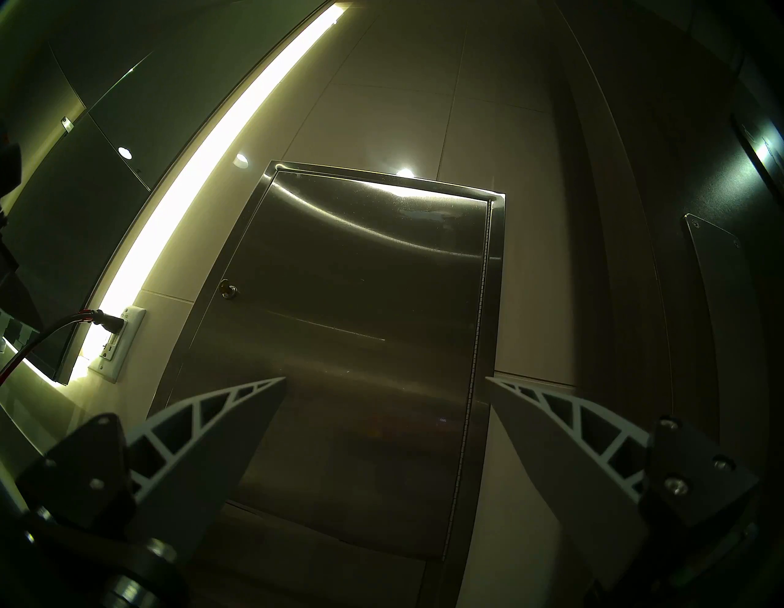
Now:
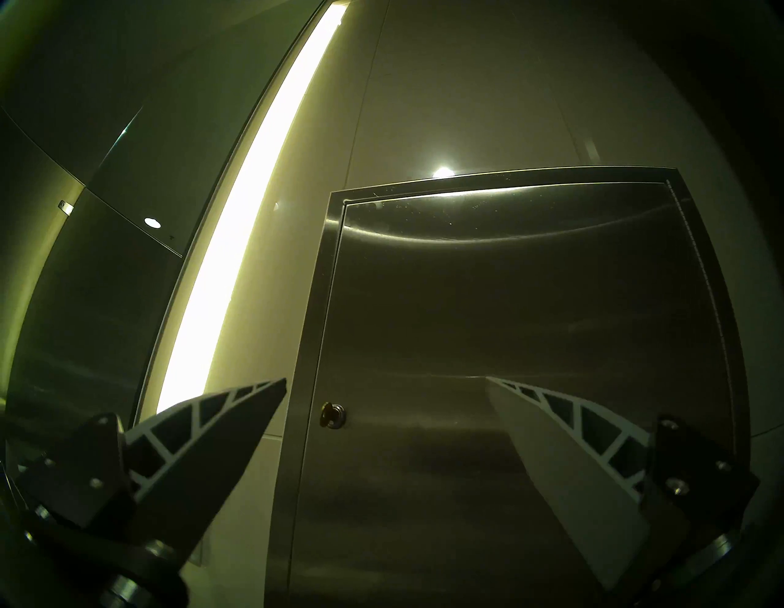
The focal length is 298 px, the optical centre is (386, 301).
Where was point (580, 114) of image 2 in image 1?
[459, 146]
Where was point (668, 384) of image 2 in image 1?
[432, 316]
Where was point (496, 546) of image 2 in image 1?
[300, 381]
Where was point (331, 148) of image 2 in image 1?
[283, 128]
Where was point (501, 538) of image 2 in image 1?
[304, 377]
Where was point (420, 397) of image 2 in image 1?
[283, 293]
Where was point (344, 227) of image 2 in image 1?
[273, 183]
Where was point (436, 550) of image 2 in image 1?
[265, 378]
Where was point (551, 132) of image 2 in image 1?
[431, 154]
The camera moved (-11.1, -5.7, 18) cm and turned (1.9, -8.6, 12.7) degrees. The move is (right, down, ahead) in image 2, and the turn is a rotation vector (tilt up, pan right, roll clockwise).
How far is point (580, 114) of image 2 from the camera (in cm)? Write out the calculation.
In image 1: (459, 146)
Lens distortion: too large to triangulate
Depth by eye ≈ 35.2 cm
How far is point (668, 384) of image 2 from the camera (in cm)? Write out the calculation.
In image 1: (432, 316)
Lens distortion: too large to triangulate
Depth by eye ≈ 20.7 cm
